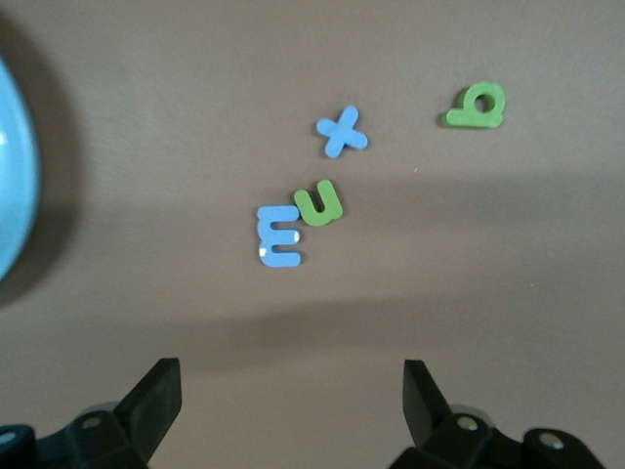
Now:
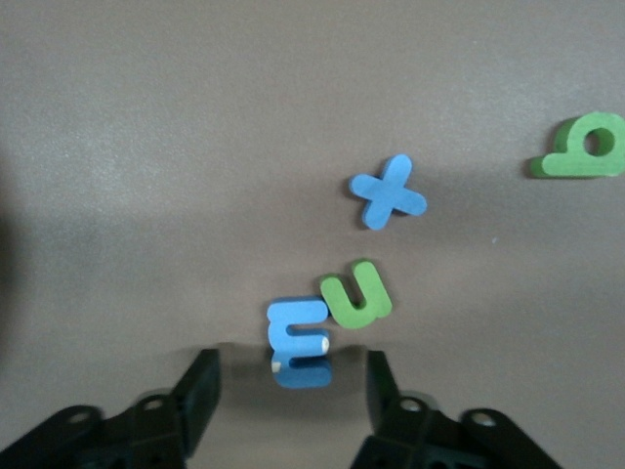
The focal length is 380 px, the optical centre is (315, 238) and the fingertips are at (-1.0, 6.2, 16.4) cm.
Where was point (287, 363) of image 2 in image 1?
[270, 249]
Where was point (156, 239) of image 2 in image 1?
[181, 162]
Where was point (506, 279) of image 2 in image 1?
[423, 196]
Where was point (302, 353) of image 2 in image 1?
[280, 242]
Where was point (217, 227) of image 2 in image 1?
[224, 154]
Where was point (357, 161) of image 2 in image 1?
[322, 110]
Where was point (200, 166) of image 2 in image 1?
[214, 110]
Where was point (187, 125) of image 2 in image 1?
[205, 81]
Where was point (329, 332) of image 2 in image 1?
[300, 228]
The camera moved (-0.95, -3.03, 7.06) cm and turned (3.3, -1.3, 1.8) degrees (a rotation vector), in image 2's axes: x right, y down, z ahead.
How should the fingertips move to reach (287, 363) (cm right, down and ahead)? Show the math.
In image 1: (270, 249)
Lens distortion: small
Corrected for the turn = (270, 249) rotated by (-3.3, 1.3, -1.8) degrees = (279, 272)
Shift in y = 272 - 363 = -91 px
Pixels from centre = 272 - 238 = 34 px
Depth = (focal length * move down - pixels from centre * move ahead) / shift = (380 * (-3.03) - 34 * 7.06) / (-91) = (-1151.4 - 240.04) / (-91) = -1391.44 / (-91) = 15.3 cm
Right of the camera = (x - centre x) * depth / focal length = (287 - 315) * 15.3 / 380 = -1.1 cm
Down from the camera = (y - centre y) * depth / focal length = (363 - 238) * 15.3 / 380 = 5.0 cm
Offset = (right, down, depth) - fingertips = (-1.1, 5.0, 15.3) - (-1.0, 6.2, 16.4) = (-0.1, -1.2, -1.1) cm
Is that point where the fingertips would close? maybe
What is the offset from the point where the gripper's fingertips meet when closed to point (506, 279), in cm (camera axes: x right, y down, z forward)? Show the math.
In image 1: (423, 196)
Lens distortion: small
Corrected for the turn = (423, 196) rotated by (-3.3, 1.3, -1.8) degrees = (431, 214)
Shift in x = 431 - 506 = -75 px
Pixels from centre = 431 - 315 = 116 px
Depth = (focal length * move right - pixels from centre * move ahead) / shift = (380 * (-0.95) - 116 * 7.06) / (-75) = (-361 - 818.96) / (-75) = -1179.96 / (-75) = 15.7 cm
Right of the camera = (x - centre x) * depth / focal length = (506 - 315) * 15.7 / 380 = 7.9 cm
Down from the camera = (y - centre y) * depth / focal length = (279 - 238) * 15.7 / 380 = 1.7 cm
Offset = (right, down, depth) - fingertips = (7.9, 1.7, 15.7) - (-1.0, 6.2, 16.4) = (8.9, -4.5, -0.7) cm
Is that point where the fingertips would close? no
